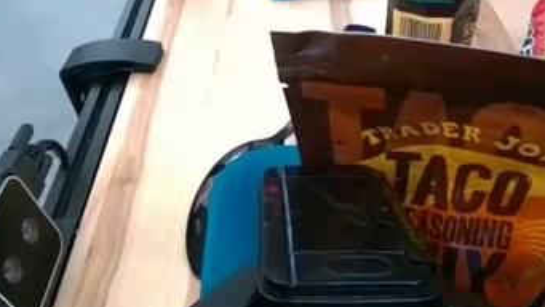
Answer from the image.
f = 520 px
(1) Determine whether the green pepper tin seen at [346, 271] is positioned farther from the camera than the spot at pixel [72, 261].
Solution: no
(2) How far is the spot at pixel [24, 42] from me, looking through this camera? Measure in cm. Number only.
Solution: 208.3
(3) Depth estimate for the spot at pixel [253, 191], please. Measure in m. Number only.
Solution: 0.153
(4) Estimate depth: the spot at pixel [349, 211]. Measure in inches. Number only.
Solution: 3.9
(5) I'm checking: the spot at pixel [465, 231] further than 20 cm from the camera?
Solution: no
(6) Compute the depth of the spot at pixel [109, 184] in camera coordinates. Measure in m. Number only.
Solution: 0.256
